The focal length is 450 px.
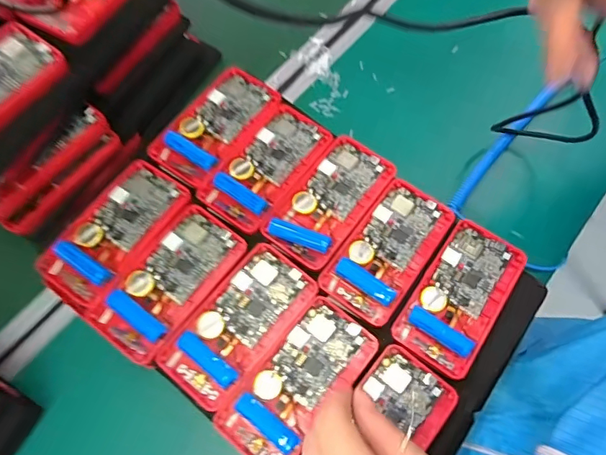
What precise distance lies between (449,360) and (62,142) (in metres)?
0.364

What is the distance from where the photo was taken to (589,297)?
1233mm

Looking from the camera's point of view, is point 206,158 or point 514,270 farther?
point 206,158

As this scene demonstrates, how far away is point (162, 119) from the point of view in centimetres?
47.5

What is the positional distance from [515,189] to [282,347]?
1.188 feet

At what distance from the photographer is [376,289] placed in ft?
1.147

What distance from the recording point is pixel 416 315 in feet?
1.102

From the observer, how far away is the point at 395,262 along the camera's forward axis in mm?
359

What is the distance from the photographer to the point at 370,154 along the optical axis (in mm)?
400

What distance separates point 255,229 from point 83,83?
194mm

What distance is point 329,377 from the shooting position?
0.329m

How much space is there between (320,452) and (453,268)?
7.79 inches

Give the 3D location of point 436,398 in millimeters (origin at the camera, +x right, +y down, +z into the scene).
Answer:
(98, 125, 321)

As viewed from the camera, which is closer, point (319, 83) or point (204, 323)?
point (204, 323)

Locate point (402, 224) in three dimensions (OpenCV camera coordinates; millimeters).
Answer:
(84, -3, 374)

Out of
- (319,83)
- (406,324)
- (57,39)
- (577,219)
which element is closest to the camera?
(406,324)

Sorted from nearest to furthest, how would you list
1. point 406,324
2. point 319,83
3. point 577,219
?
point 406,324 → point 319,83 → point 577,219

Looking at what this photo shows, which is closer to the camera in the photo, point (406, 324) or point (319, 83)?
point (406, 324)

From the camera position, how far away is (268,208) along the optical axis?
380 millimetres

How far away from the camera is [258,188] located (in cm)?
39.0

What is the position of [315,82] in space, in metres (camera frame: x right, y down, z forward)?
(0.014, -0.154, 0.476)

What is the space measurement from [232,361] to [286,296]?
6.2cm

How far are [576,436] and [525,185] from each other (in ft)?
1.139
